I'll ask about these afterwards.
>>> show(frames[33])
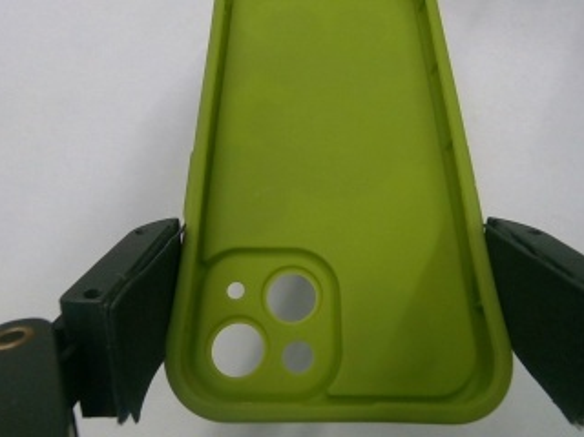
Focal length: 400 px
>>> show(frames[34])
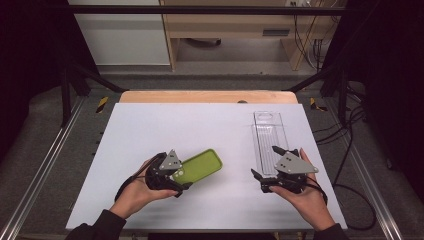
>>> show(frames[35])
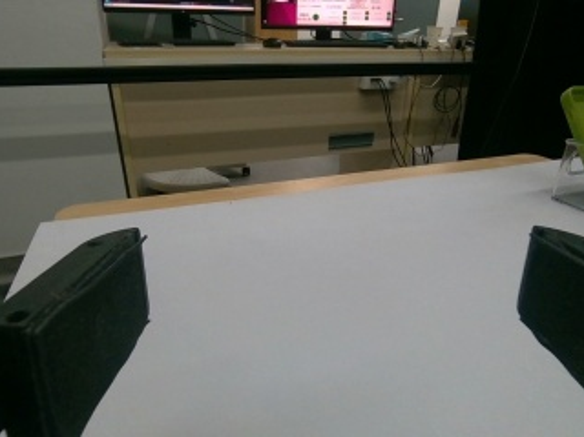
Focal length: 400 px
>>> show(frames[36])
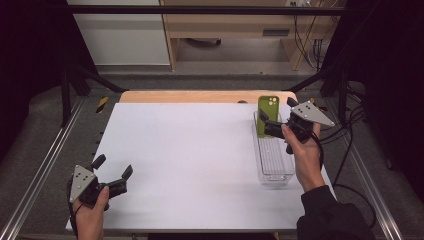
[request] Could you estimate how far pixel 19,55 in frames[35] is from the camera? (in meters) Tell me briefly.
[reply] 1.128 m.
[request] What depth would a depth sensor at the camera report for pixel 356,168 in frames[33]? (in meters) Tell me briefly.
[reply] Approximately 0.101 m.
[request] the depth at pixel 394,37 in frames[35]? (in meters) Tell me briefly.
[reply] Its depth is about 1.857 m.
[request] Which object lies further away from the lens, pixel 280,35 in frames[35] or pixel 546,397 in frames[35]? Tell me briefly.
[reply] Farther: pixel 280,35 in frames[35]
